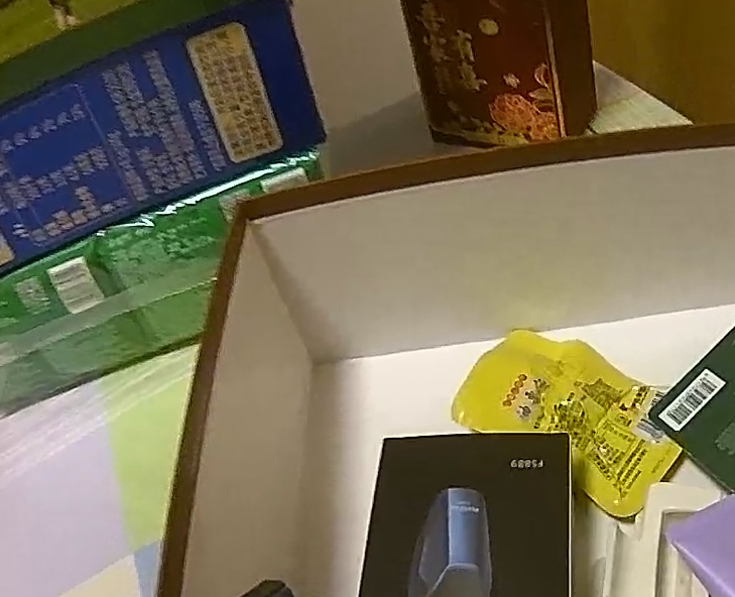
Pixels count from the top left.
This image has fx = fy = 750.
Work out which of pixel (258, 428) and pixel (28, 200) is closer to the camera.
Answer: pixel (258, 428)
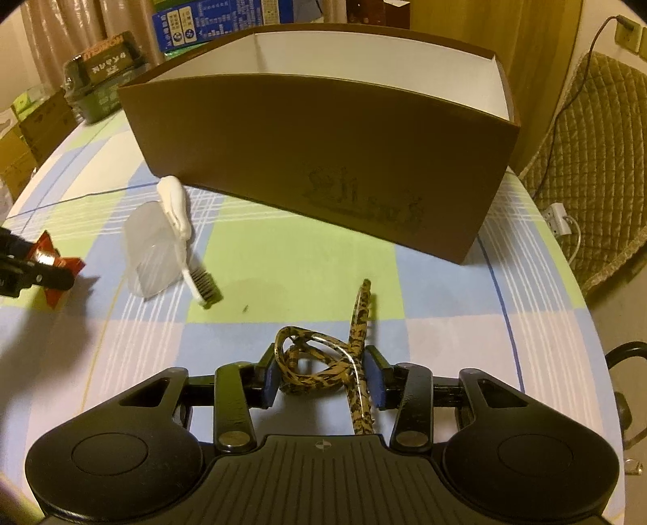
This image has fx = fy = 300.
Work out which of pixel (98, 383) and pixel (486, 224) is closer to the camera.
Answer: pixel (98, 383)
